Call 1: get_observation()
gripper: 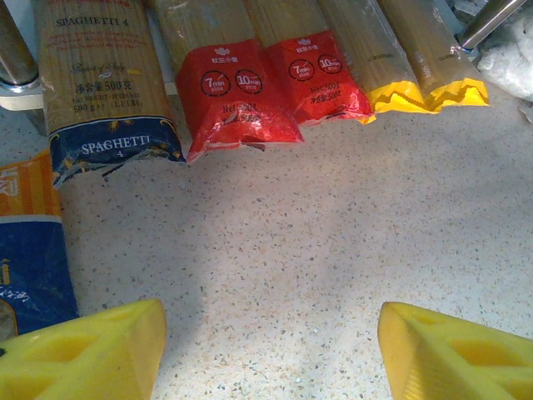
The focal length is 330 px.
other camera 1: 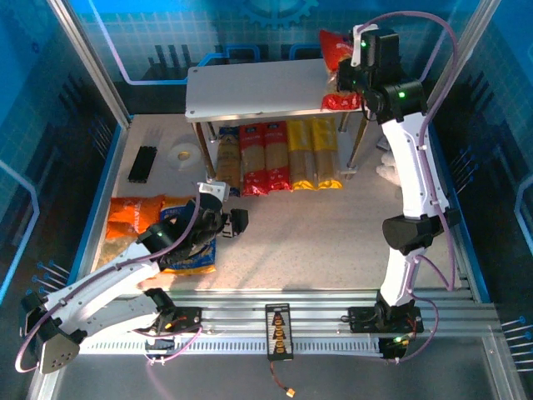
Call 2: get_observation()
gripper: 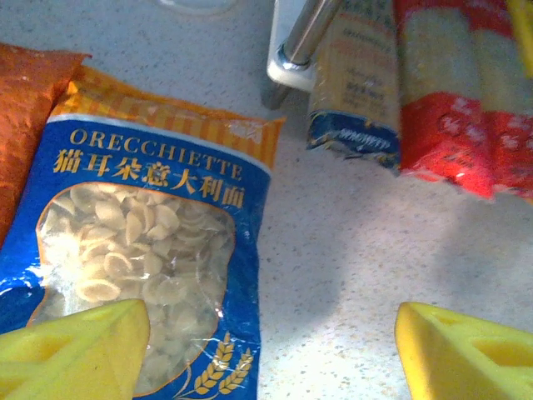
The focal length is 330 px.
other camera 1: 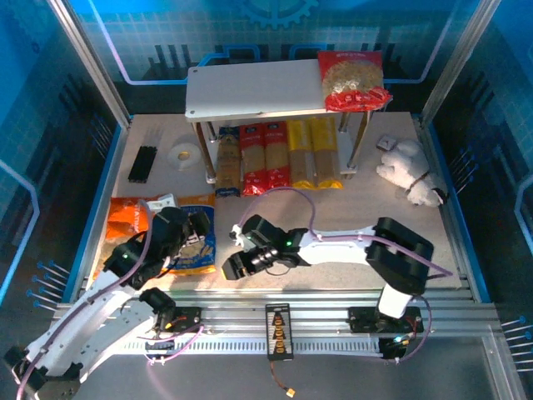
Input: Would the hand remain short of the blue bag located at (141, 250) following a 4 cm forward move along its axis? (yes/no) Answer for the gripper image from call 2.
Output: Yes.
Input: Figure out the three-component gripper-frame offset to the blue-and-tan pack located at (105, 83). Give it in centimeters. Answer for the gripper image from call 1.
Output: Left by 11 cm, up by 4 cm, forward by 15 cm.
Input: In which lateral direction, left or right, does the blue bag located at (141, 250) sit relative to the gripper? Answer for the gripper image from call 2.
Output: Left.
